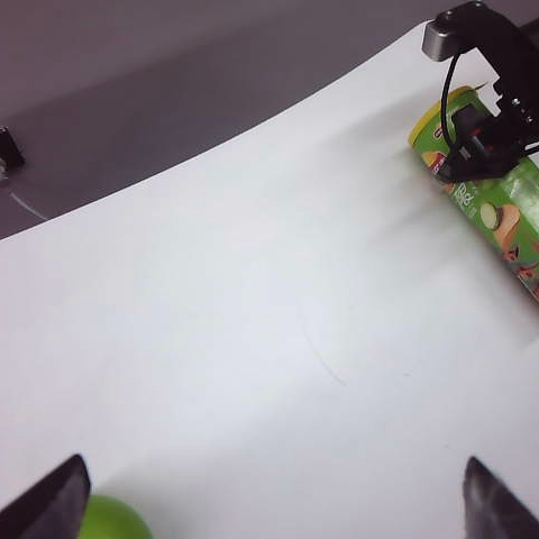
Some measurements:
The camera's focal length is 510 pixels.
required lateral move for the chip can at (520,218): right
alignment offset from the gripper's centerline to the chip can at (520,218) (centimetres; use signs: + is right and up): [17, -8]
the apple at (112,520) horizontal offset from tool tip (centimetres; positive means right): -11
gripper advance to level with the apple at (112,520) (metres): 0.11
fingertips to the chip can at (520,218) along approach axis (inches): 13
